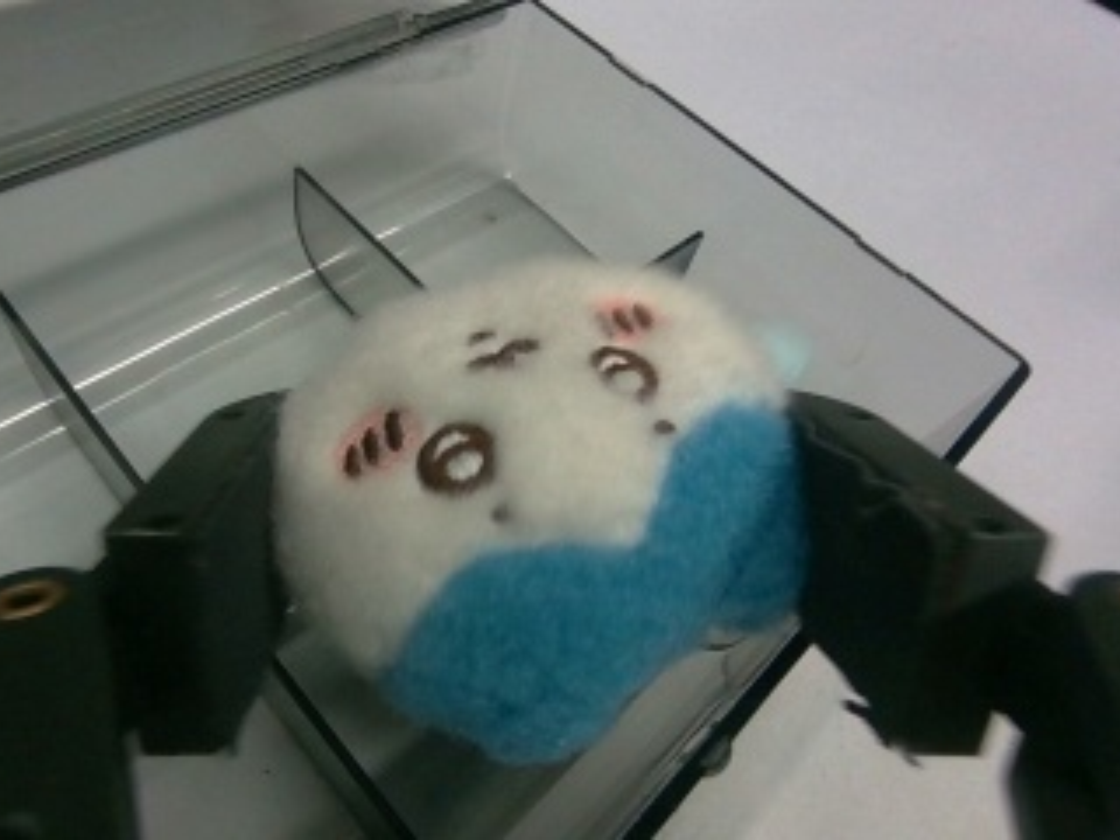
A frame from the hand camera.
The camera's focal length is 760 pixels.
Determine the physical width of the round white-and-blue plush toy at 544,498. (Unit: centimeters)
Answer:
5.5 cm.
